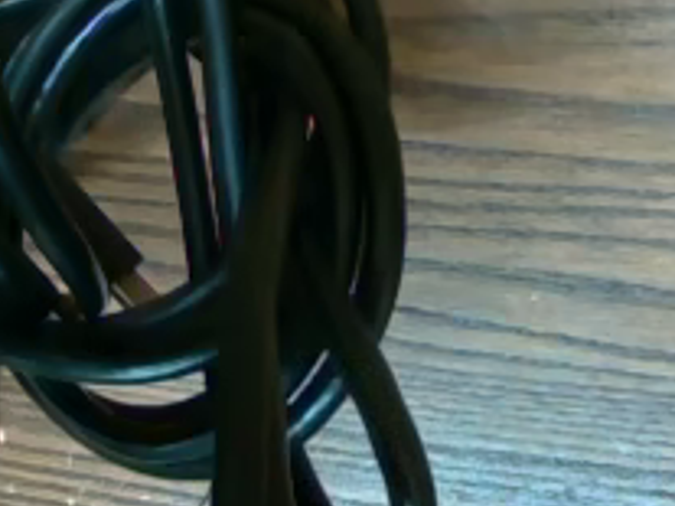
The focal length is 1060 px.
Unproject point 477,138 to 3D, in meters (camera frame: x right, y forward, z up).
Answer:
(0.023, 0.178, 0.019)

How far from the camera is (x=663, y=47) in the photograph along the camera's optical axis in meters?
0.17

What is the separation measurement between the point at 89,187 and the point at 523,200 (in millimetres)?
80

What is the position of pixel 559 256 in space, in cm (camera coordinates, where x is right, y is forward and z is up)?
(3.7, 18.2, 0.0)

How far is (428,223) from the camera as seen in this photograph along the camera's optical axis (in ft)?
0.61

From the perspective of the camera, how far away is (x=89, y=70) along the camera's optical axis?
171 millimetres

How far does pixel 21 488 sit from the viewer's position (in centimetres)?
22.1

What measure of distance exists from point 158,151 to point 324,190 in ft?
0.19

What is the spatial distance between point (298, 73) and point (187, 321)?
0.04 metres

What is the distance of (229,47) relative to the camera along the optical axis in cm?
13.4

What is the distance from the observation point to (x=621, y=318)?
0.18m

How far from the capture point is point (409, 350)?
19.3 centimetres

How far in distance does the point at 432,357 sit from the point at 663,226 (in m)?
0.05

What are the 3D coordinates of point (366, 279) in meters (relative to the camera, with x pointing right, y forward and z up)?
(0.004, 0.147, -0.003)

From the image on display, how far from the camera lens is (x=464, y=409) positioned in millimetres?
194

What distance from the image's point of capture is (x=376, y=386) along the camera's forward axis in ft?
0.44
